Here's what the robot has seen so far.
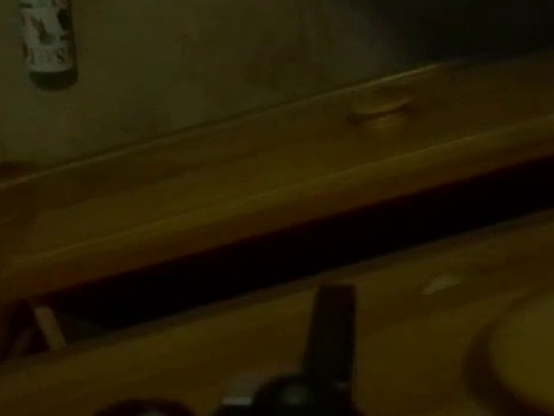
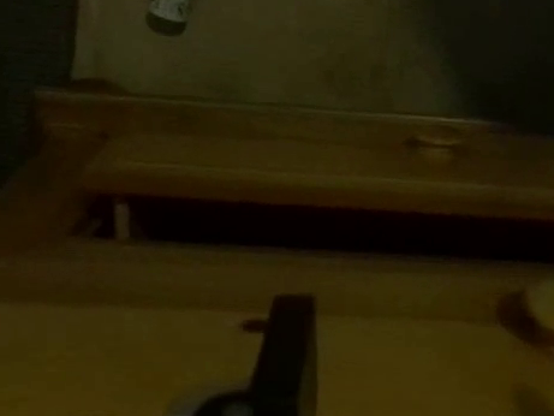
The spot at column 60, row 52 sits 89.7 cm from the camera.
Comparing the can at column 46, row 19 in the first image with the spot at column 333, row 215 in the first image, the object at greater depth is the can at column 46, row 19 in the first image.
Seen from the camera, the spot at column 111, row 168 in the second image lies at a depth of 65.2 cm.
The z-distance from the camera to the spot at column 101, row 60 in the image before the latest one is 76.7 cm.
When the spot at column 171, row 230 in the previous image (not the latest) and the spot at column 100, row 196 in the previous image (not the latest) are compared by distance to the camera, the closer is the spot at column 171, row 230 in the previous image (not the latest).
